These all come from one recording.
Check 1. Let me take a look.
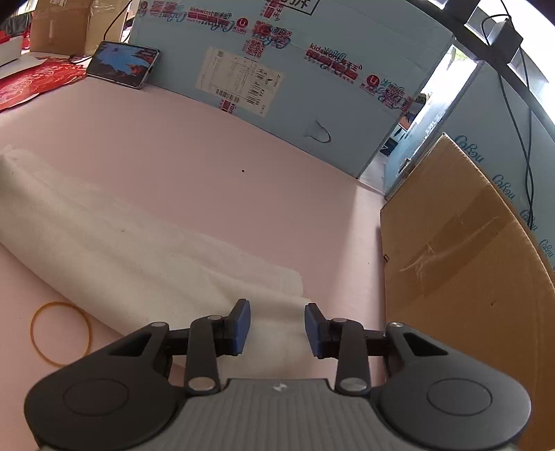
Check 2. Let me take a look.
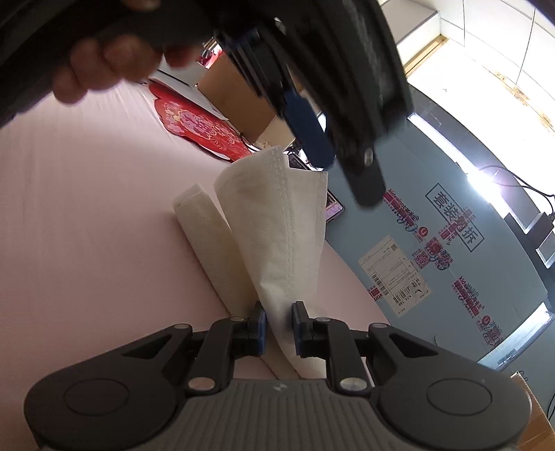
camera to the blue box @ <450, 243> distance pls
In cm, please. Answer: ~37.7 centimeters
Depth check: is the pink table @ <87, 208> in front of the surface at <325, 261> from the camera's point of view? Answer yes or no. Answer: yes
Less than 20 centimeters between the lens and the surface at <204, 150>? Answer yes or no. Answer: no
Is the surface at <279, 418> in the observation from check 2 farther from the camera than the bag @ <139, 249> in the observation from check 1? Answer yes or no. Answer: no
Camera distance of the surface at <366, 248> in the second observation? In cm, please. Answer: ~45.2 centimeters
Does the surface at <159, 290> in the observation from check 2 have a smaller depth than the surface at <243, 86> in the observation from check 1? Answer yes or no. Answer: yes
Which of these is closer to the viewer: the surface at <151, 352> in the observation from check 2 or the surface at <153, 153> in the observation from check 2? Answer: the surface at <151, 352> in the observation from check 2
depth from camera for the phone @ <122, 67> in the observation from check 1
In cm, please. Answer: ~30.5 centimeters
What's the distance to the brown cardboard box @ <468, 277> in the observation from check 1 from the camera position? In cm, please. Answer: ~13.5 centimeters
